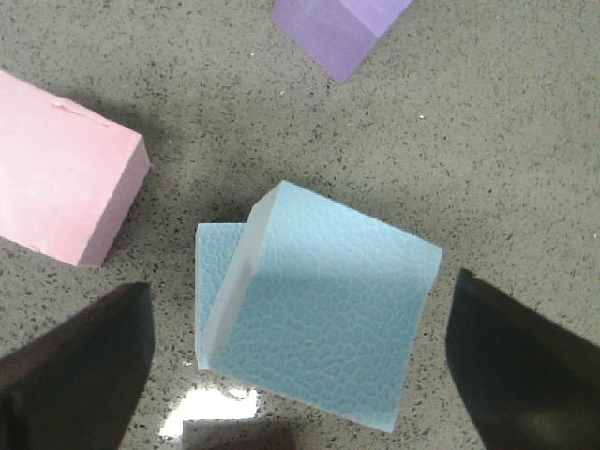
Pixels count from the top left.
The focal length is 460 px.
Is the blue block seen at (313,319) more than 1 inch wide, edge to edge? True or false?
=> true
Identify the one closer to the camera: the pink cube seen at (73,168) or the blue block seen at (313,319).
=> It looks like the blue block is nearer.
